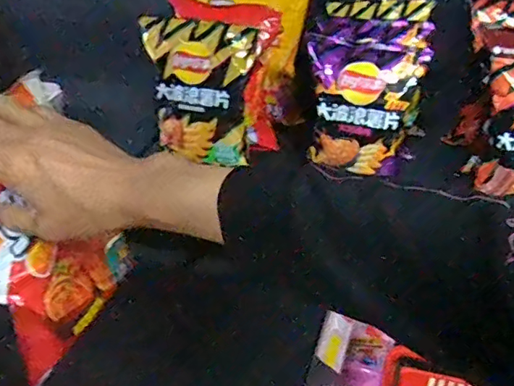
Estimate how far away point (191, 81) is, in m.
0.71
